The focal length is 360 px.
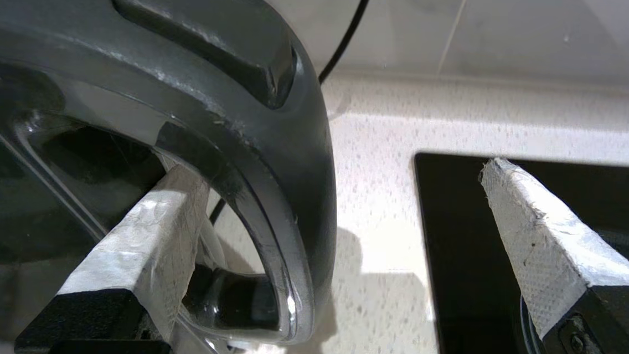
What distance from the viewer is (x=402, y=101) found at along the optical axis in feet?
1.238

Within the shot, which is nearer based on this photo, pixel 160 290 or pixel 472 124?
pixel 160 290

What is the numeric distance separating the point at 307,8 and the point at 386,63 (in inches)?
3.66

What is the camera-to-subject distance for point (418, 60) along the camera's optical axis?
35.1 cm

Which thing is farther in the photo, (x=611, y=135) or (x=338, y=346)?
(x=611, y=135)

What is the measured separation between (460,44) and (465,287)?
0.218m

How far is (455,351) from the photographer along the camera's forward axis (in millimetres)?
240

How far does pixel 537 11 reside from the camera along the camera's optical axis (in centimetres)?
30.7

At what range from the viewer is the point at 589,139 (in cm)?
37.7

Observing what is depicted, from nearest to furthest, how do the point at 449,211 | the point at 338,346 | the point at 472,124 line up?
the point at 338,346, the point at 449,211, the point at 472,124

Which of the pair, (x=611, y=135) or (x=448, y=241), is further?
(x=611, y=135)

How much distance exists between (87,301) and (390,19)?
1.046 ft

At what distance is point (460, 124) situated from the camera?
37.9cm

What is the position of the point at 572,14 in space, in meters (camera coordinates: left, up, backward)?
(-0.219, 0.138, -0.307)

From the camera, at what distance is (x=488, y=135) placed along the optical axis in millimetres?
373

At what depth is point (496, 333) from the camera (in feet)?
0.818

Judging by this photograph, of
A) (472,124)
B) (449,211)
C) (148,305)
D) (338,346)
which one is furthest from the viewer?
(472,124)

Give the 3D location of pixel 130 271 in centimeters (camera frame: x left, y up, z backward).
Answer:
(4.0, -2.0, -7.7)

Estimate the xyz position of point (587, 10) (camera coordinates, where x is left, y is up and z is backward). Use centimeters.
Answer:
(-22.9, 14.0, -30.4)

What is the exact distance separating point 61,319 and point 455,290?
25.9cm

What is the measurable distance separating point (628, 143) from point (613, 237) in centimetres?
13.4

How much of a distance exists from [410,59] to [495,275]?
21.0 centimetres

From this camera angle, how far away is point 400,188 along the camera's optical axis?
327 mm
